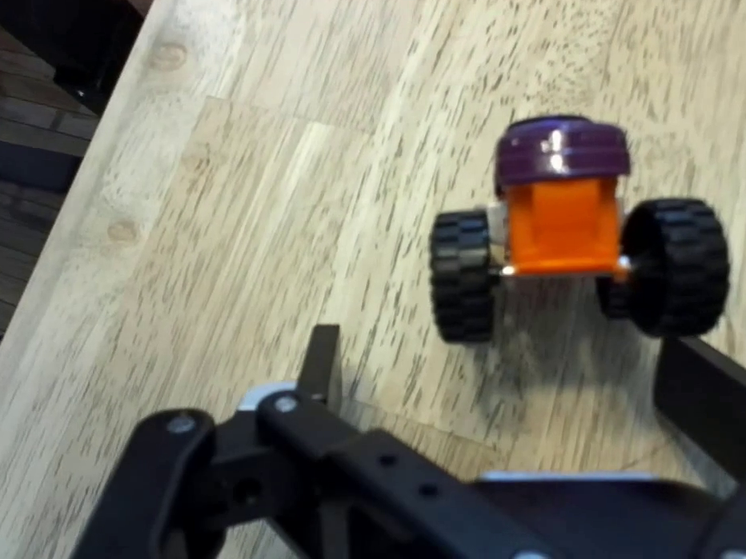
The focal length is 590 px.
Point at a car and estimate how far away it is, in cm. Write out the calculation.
Location: (555, 229)
Opposite edges: (432, 231), (720, 222)
Apparent size = sqrt((720 - 432)**2 + (231 - 222)**2) = 288 px
True size ~ 5.5 cm
Distance from the camera = focal length * true size / apparent size = 590 * 5.5 / 288 = 11.3 cm
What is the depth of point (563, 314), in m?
0.164
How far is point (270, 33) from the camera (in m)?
0.205
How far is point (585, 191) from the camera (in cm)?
10.7
